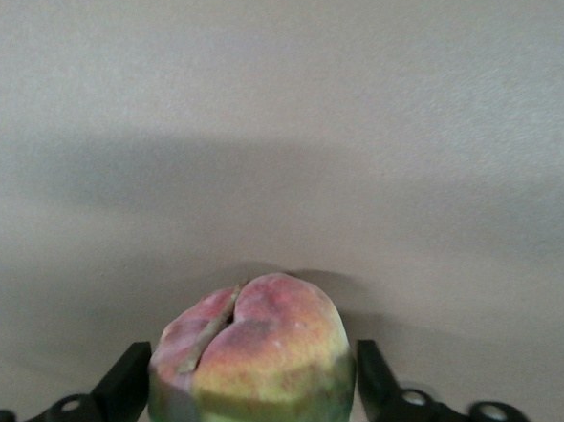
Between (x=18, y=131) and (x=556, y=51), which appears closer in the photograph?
(x=556, y=51)

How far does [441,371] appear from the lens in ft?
0.55

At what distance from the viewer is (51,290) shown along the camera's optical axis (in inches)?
7.46

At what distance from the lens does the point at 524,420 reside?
9.5 cm

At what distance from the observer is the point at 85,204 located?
0.18 m

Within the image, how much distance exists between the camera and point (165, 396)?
0.393ft

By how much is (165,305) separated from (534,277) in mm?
167

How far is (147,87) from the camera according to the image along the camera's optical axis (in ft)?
0.54

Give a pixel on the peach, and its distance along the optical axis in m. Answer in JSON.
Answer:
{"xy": [254, 363], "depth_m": 0.116}

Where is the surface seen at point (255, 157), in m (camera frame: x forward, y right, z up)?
(0.162, -0.011, 0.023)

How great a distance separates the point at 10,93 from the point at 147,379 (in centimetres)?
14.6

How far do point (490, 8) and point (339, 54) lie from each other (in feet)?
0.19

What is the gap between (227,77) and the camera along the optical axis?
15.8 centimetres

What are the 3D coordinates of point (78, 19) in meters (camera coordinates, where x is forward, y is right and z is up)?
(0.162, -0.089, 0.084)

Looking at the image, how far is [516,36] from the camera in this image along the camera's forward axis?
0.14m

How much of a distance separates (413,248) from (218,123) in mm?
100
